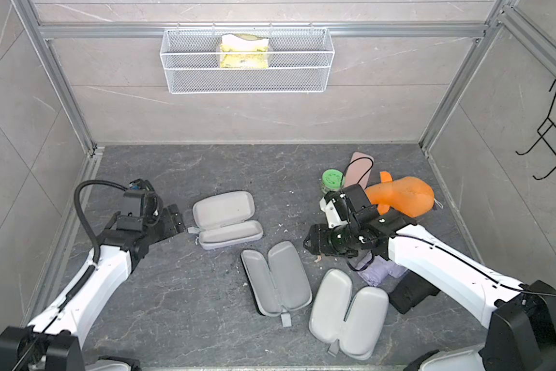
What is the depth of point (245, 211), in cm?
104.1
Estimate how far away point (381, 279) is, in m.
0.901
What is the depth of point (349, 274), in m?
0.929
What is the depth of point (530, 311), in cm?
46.5
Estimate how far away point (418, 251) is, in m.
0.547
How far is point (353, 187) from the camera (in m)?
0.682
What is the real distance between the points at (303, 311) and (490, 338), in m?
0.470
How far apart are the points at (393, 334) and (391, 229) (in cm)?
39.0
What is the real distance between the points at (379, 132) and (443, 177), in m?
0.262
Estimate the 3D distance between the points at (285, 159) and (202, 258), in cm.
44.6
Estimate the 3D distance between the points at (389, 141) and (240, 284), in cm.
76.2
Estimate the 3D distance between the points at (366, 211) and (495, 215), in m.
0.556
